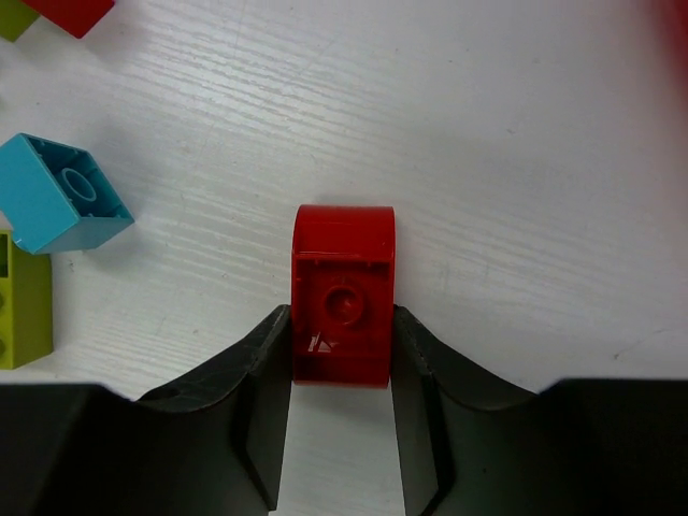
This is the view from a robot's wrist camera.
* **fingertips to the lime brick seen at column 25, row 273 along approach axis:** 8 millimetres
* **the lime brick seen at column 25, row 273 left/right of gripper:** left
